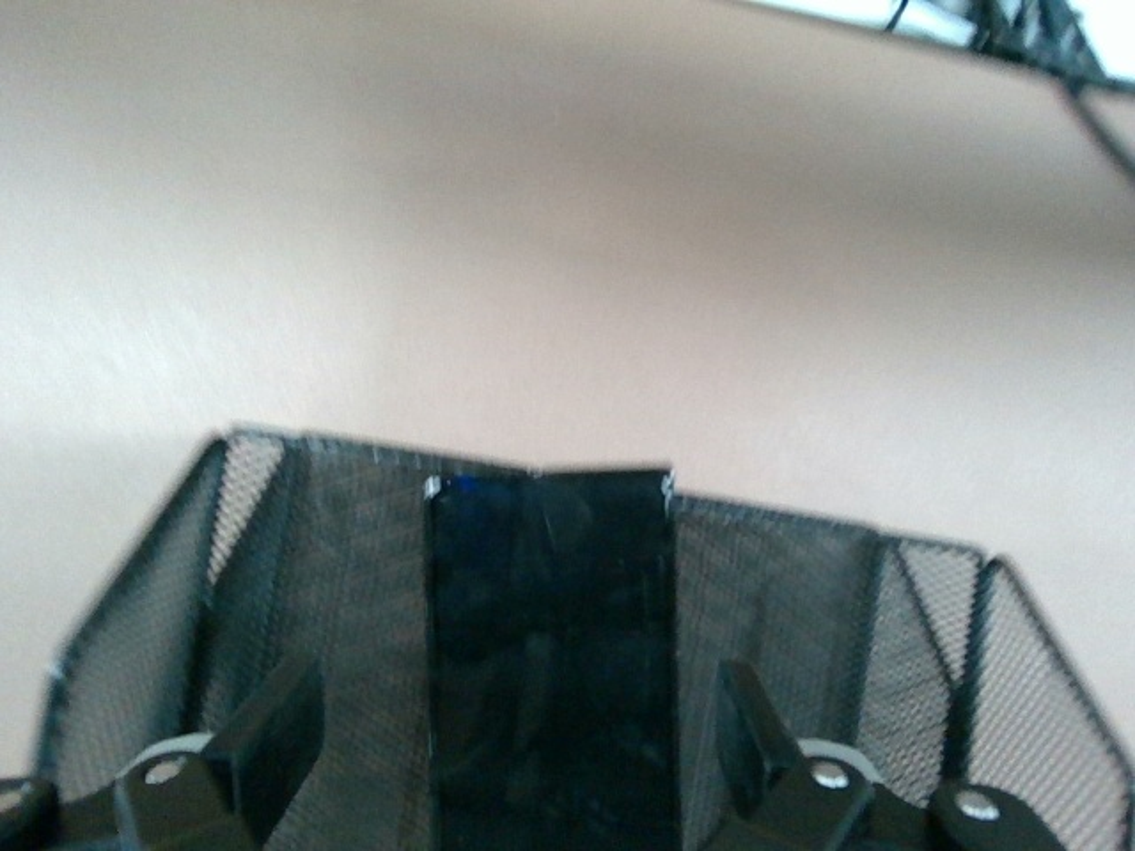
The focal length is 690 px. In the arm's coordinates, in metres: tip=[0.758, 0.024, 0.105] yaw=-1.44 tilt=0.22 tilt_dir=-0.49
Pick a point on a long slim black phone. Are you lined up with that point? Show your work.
Long slim black phone: pixel (550, 619)
Going straight down, the gripper lands at: (520, 653)
Gap right in the picture: about 0.008 m
Gap up in the picture: about 0.009 m
Picture right, in the arm's axes = (cos(yaw), sin(yaw)) = (cos(-1.44), sin(-1.44)) = (0.130, -0.991)
Picture up, in the arm's axes = (-sin(yaw), cos(yaw)) = (0.991, 0.130)
Move = gap right * picture right + gap up * picture up = 0.008 * (0.130, -0.991) + 0.009 * (0.991, 0.130) = (0.010, -0.007) m
Goal = tip + move = (0.758, 0.024) + (0.010, -0.007) = (0.768, 0.017) m
Distance to move = sqrt(0.010^2 + (-0.007)^2) = 0.012 m
Lined up (within 0.02 m)? 0.012 < 0.02, so yes
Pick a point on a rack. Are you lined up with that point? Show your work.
Rack: pixel (798, 569)
Going straight down, the gripper lands at: (520, 653)
Gap right in the picture: about 0.120 m
Gap up in the picture: about 0.007 m
Picture right, in the arm's axes = (cos(yaw), sin(yaw)) = (cos(-1.44), sin(-1.44)) = (0.130, -0.991)
Picture up, in the arm's axes = (-sin(yaw), cos(yaw)) = (0.991, 0.130)
Move = gap right * picture right + gap up * picture up = 0.120 * (0.130, -0.991) + 0.007 * (0.991, 0.130) = (0.023, -0.118) m
Goal = tip + move = (0.758, 0.024) + (0.023, -0.118) = (0.781, -0.094) m
Distance to move = sqrt(0.023^2 + (-0.118)^2) = 0.120 m
Lined up (within 0.02 m)? 0.120 >= 0.02, so no
